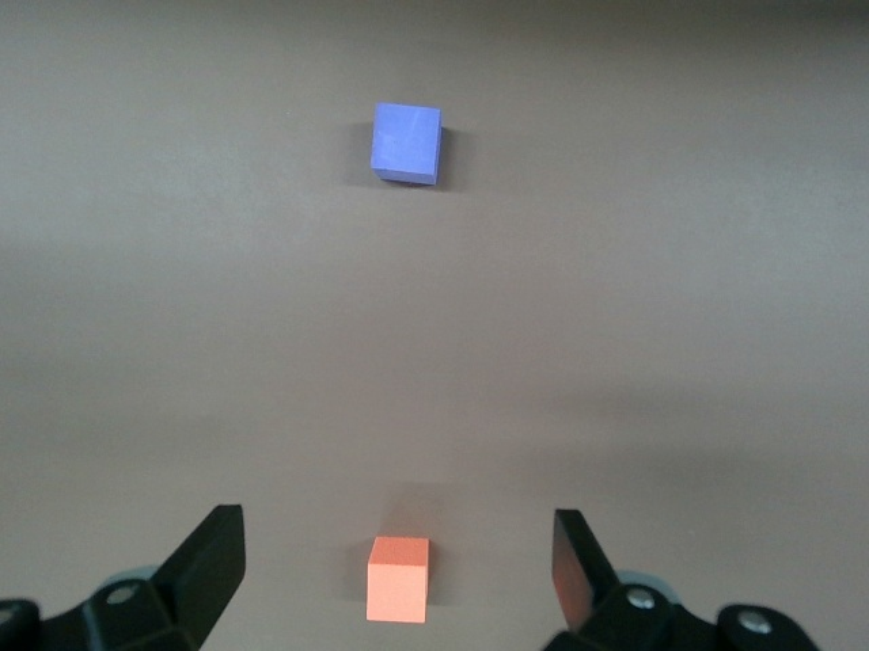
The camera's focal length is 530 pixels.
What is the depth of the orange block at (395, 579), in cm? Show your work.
Real size ≈ 6.0 cm
Opposite edges: (369, 578), (427, 581)
Apparent size = √((427 - 369)² + (581 - 578)²) = 58 px
Distance from the camera = focal length · real size / apparent size = 530 · 6.0 / 58 = 54.8 cm
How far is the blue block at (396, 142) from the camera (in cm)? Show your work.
Real size ≈ 6.0 cm
Opposite edges: (373, 140), (438, 146)
Apparent size = √((438 - 373)² + (146 - 140)²) = 65 px
Distance from the camera = focal length · real size / apparent size = 530 · 6.0 / 65 = 48.9 cm
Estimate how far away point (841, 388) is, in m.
0.561
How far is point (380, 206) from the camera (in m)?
0.550
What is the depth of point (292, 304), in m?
0.564
